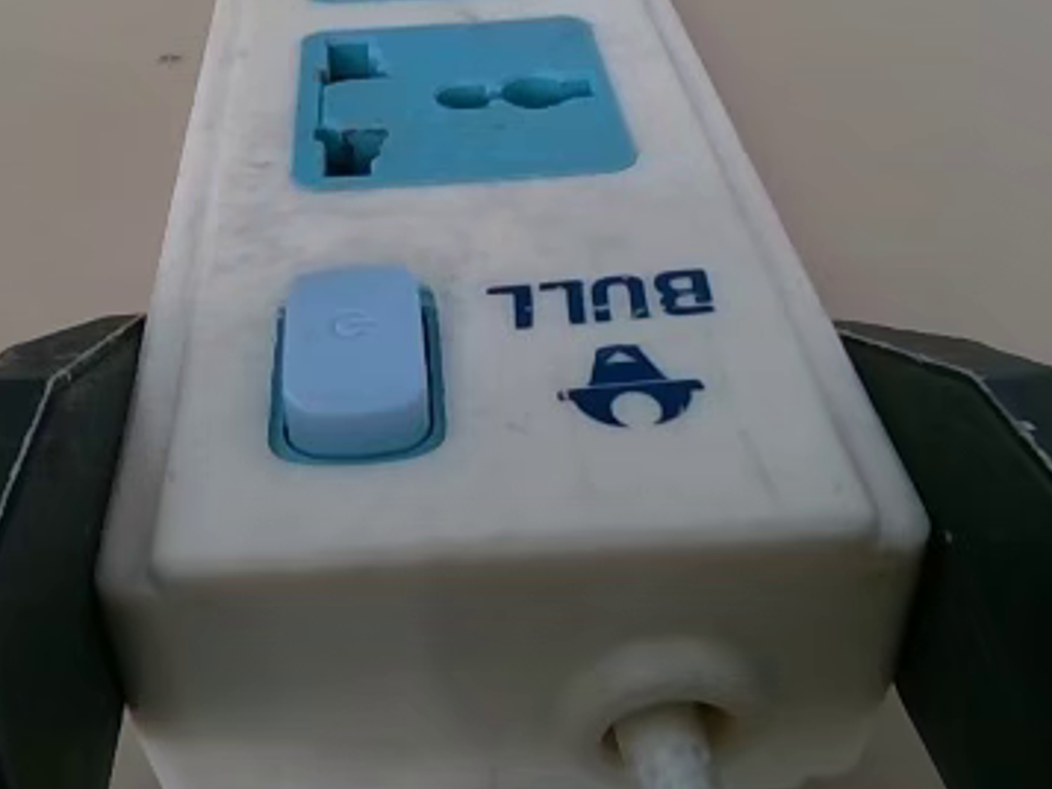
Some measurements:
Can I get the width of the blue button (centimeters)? 1.0 cm
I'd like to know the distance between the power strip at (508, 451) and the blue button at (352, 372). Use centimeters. 1.2 cm
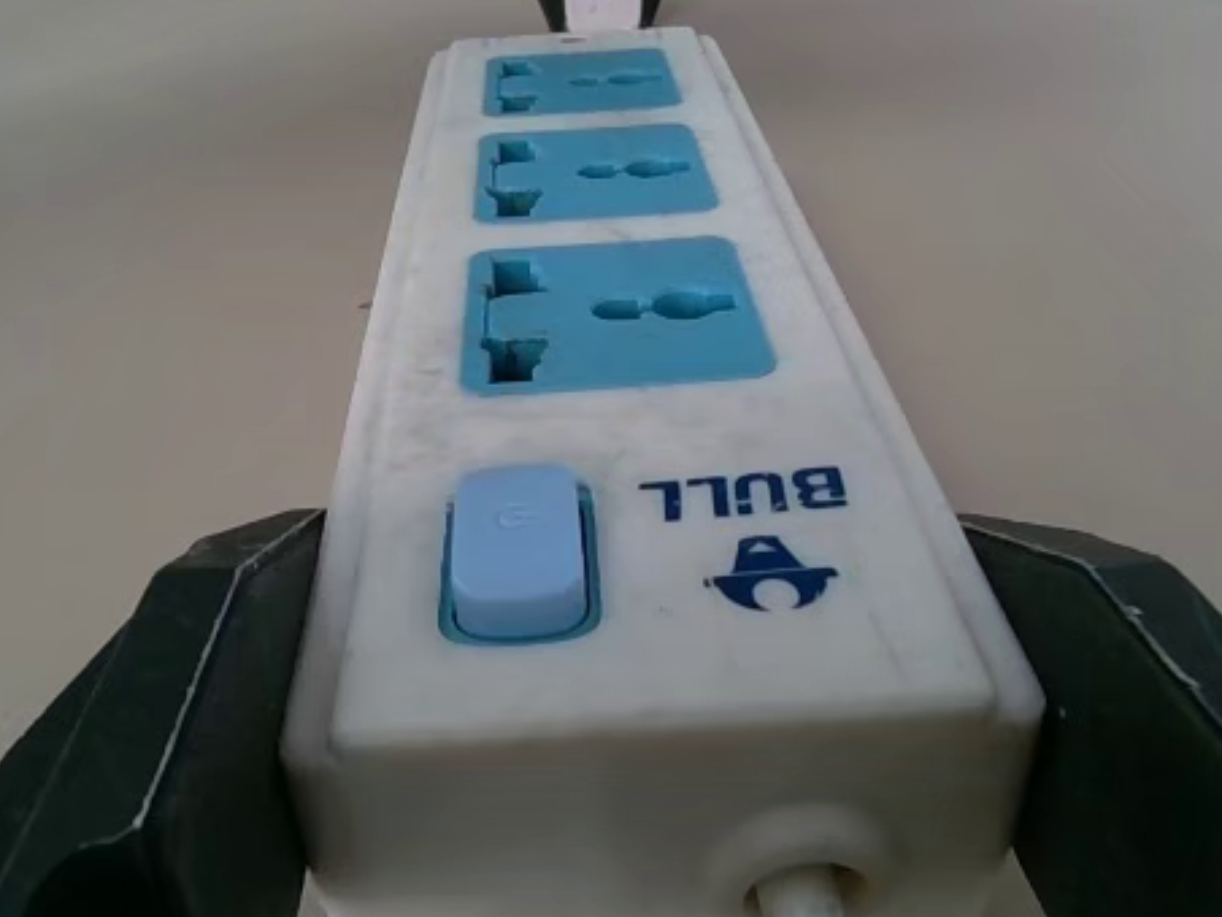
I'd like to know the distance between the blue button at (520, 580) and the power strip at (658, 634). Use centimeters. 1.1 cm
